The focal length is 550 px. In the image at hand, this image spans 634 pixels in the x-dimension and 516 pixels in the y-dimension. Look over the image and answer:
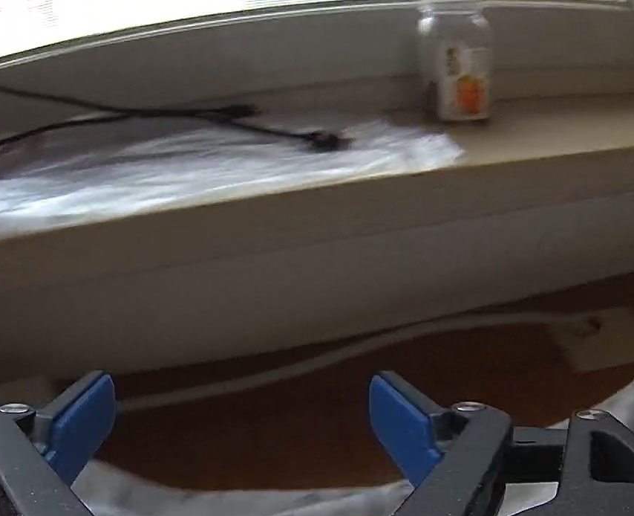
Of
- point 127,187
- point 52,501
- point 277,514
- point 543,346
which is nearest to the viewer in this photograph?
point 52,501

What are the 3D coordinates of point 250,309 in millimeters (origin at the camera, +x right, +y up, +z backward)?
(-37, -29, -317)

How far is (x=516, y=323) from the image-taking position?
345 millimetres

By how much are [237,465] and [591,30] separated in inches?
16.63

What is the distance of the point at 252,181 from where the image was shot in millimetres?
269

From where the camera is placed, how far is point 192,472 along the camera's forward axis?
25.2 cm

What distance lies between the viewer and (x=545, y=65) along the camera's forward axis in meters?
0.40

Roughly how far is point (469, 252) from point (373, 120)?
10.2 centimetres

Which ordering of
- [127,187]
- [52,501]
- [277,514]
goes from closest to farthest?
[52,501], [277,514], [127,187]

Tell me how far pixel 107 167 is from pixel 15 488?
0.25 meters

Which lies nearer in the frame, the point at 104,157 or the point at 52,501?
the point at 52,501

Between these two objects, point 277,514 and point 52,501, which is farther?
point 277,514

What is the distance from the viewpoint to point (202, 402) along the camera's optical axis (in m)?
0.30

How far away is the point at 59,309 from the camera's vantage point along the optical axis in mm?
280

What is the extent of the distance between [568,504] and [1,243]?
0.817 feet

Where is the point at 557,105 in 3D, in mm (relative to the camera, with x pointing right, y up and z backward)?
(188, 115, -393)

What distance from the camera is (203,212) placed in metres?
0.25

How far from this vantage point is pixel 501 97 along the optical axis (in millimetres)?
407

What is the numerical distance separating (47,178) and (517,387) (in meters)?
0.29

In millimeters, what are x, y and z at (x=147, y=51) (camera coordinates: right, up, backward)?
(-108, 135, -335)

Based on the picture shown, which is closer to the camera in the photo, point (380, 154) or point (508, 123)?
point (380, 154)

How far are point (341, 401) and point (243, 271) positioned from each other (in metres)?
0.09

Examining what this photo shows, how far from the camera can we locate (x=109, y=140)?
0.31 m
